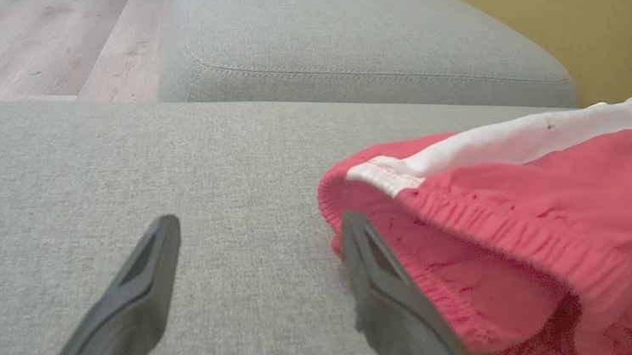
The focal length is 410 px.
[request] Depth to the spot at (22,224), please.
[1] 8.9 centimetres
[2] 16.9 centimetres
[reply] 2
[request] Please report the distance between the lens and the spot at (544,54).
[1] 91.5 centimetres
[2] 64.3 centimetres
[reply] 2
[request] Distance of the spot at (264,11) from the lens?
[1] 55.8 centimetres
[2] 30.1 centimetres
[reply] 1
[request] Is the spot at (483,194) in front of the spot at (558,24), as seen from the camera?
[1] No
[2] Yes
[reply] 2
